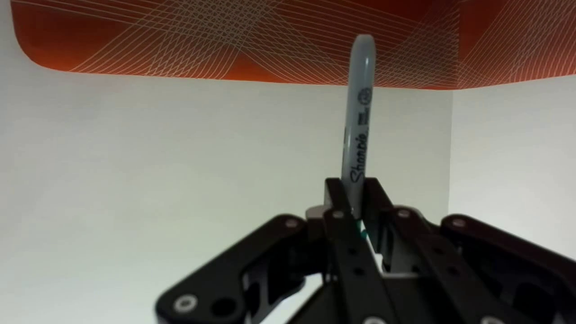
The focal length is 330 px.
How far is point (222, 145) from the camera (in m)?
0.976
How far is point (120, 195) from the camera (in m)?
0.898
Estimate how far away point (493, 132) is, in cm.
116.2
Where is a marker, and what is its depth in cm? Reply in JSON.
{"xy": [362, 54], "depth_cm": 14.8}
